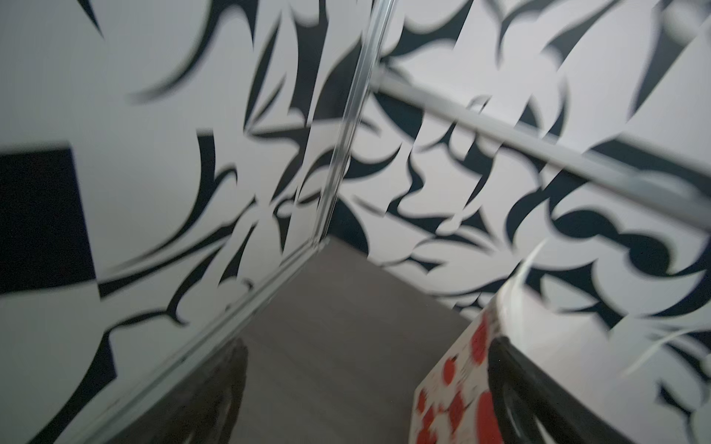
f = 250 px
Prompt: Given the spot at pixel column 316, row 352 and the spot at pixel column 103, row 167, return the one farther from the camera.
Response: the spot at pixel column 316, row 352

Prompt: How long would a straight line from the spot at pixel column 584, row 40 to the spot at pixel column 316, row 67 be? A rough figure will do.
Response: 45 cm

Prompt: Determine whether the spot at pixel column 652, row 279 is positioned at a distance of less than 30 cm from the camera. Yes or no?
Response: no

Prompt: What's the camera depth reading for the spot at pixel column 584, row 40? A rough figure will do.
Response: 41 cm

Prompt: Need depth of the spot at pixel column 257, row 282 from the camera. A rough figure will do.
Response: 55 cm

